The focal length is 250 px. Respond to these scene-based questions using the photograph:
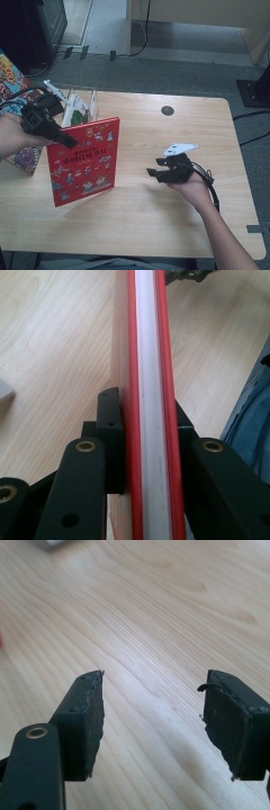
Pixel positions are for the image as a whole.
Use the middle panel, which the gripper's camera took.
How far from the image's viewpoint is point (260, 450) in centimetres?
38.9

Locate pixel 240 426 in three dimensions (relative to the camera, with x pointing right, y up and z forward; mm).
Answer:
(164, -35, 403)

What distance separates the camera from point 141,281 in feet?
0.289

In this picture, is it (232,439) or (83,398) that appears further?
(232,439)

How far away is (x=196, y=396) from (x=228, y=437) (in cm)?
8.7

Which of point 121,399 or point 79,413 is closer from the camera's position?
point 121,399

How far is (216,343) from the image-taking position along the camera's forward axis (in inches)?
16.13

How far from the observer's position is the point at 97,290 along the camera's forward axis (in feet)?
1.142

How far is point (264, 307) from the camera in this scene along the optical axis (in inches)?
17.89

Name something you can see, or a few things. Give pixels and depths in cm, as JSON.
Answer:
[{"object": "red book", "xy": [151, 383], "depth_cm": 7.9}]

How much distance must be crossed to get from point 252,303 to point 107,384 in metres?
0.303

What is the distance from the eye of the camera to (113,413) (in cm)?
9.3

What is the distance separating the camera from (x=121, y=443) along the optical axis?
84 millimetres

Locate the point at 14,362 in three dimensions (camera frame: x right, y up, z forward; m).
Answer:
(-0.154, 0.054, 0.296)

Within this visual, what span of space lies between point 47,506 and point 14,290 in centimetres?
33.9

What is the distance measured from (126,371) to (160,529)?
0.164 feet

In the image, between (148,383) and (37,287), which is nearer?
(148,383)

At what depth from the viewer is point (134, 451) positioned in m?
0.072
